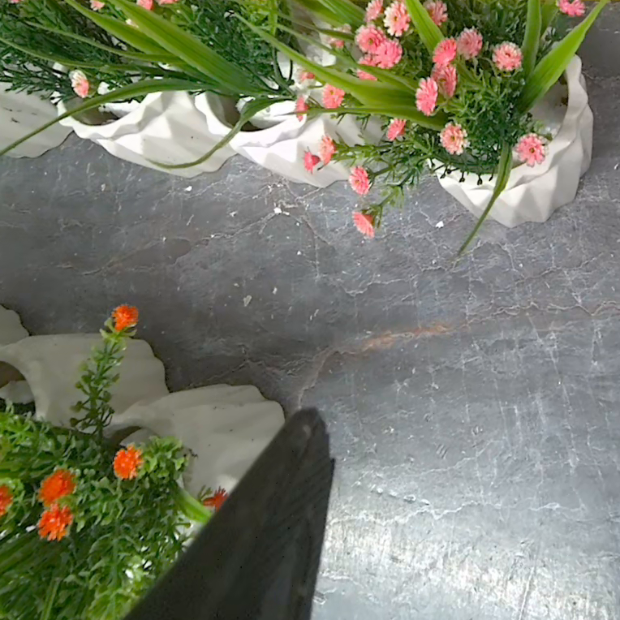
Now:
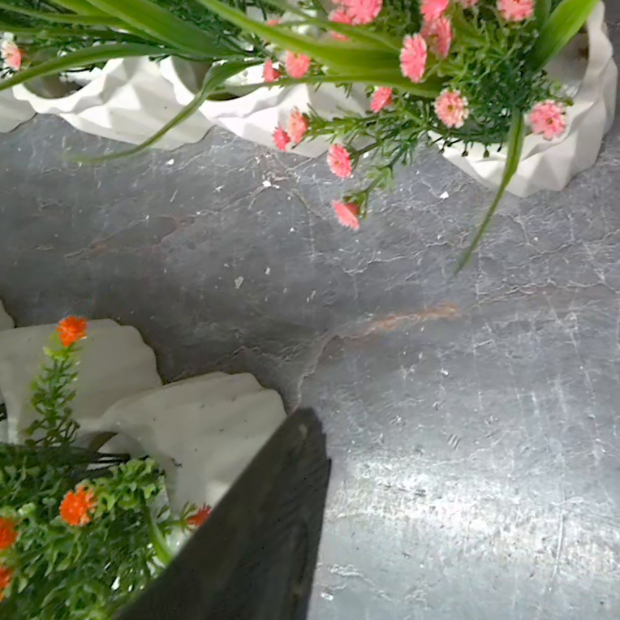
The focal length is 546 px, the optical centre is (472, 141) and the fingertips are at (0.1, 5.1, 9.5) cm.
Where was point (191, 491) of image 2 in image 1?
[205, 480]
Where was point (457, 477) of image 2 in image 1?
[444, 484]
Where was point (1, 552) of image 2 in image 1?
[63, 497]
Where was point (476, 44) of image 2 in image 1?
[475, 87]
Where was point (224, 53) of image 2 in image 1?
[254, 90]
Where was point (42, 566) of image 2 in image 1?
[91, 518]
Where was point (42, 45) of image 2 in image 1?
[101, 78]
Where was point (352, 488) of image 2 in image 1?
[346, 495]
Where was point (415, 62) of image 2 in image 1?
[428, 100]
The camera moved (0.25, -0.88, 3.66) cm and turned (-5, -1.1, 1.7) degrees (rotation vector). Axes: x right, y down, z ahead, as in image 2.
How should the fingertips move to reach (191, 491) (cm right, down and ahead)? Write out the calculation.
Same point in image 1: (205, 480)
Lens distortion: small
Without the rotation = (205, 480) rotated by (5, 1.1, -1.7) degrees = (239, 422)
Parallax in y = 422 - 491 = -69 px
Pixels from centre = 422 - 141 = 281 px
Depth = (focal length · move down - pixels from centre · move ahead) / parallax = (546 · (-0.88) - 281 · 3.66) / (-69) = (-480.48 - 1028.46) / (-69) = -1508.94 / (-69) = 21.9 cm
Right of the camera ≈ -11.3 cm
Down from the camera ≈ 13.1 cm
From the fingertips = (right, down, depth) - fingertips = (-11.3, 13.1, 21.9) - (0.1, 5.1, 9.5) = (-11.4, 8.0, 12.4) cm
Between the fingers? no
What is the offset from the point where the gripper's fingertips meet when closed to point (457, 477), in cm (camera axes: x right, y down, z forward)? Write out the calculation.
Same point in image 1: (444, 484)
Lens distortion: small
Without the rotation = (444, 484) rotated by (5, 1.1, -1.7) degrees = (465, 421)
Parallax in y = 421 - 477 = -56 px
Pixels from centre = 421 - 141 = 280 px
Depth = (focal length · move down - pixels from centre · move ahead) / parallax = (546 · (-0.88) - 280 · 3.66) / (-56) = (-480.48 - 1024.8) / (-56) = -1505.28 / (-56) = 26.9 cm
Right of the camera ≈ -0.7 cm
Down from the camera ≈ 15.5 cm
From the fingertips = (right, down, depth) - fingertips = (-0.7, 15.5, 26.9) - (0.1, 5.1, 9.5) = (-0.8, 10.4, 17.4) cm
Between the fingers? no
